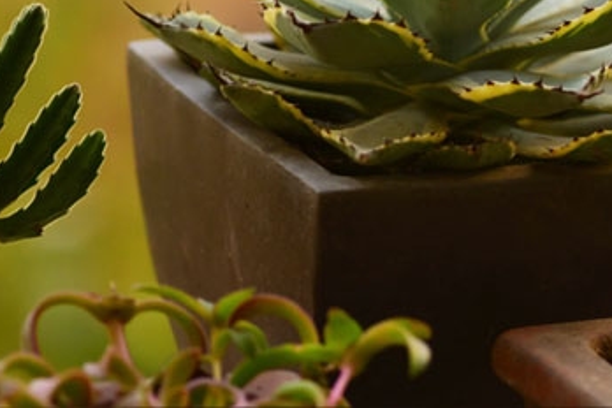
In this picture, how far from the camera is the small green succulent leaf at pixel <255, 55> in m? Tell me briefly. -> The camera is 0.668m from the small green succulent leaf at pixel <255, 55>.
